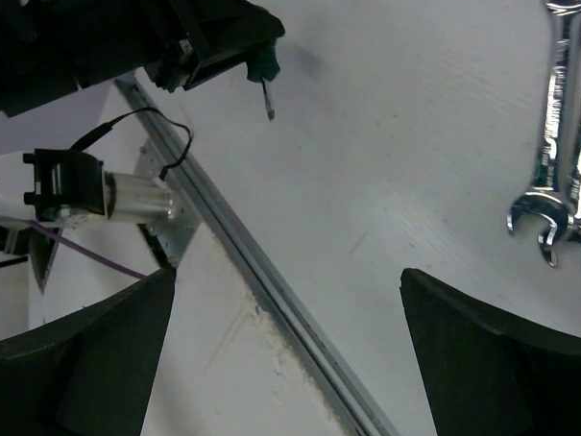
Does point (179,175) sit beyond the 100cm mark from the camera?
No.
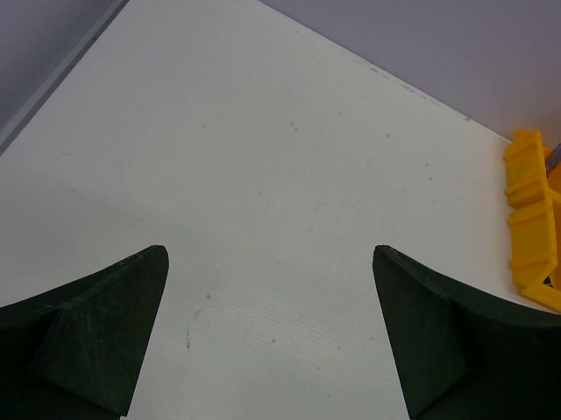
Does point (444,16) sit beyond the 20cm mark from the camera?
Yes.
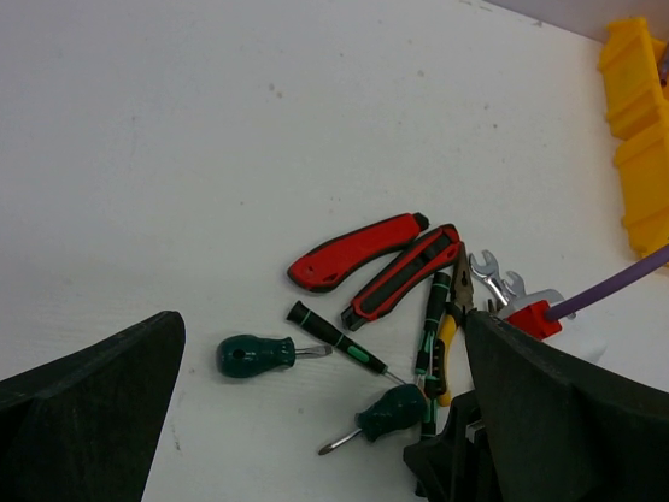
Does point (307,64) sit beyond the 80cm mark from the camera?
No.
